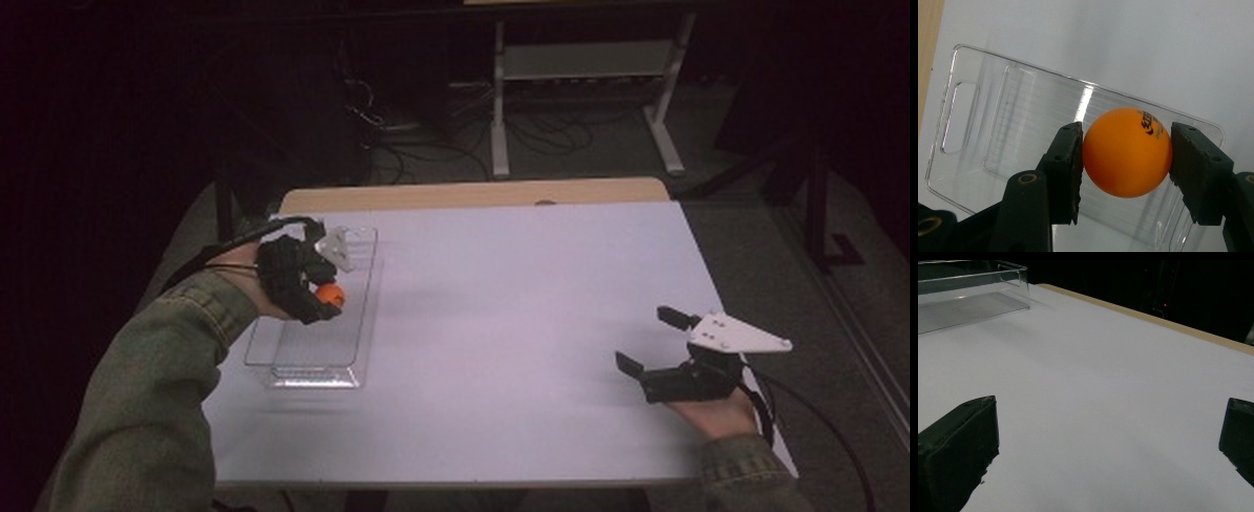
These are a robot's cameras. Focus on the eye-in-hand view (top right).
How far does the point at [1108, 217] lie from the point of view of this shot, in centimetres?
Approximately 27.7 centimetres.
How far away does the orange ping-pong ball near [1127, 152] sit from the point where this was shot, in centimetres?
7.8 centimetres or so.
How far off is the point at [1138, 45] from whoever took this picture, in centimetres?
It's 25.2 centimetres away.
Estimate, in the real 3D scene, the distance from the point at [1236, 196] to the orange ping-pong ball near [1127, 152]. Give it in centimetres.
Roughly 3.5 centimetres.
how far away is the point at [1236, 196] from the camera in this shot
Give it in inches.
The depth is 2.4 inches.
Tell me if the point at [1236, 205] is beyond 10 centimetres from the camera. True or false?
false
